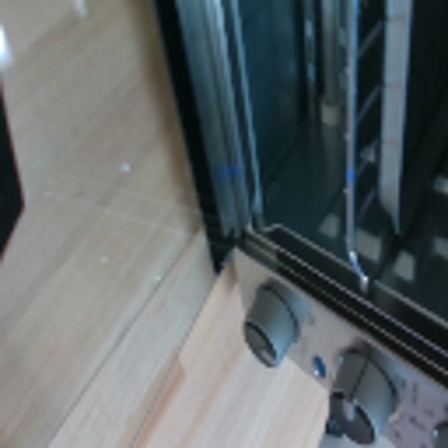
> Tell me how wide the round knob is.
It measures about 3.0 centimetres.
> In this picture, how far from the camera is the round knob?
Looks like 27.9 centimetres.
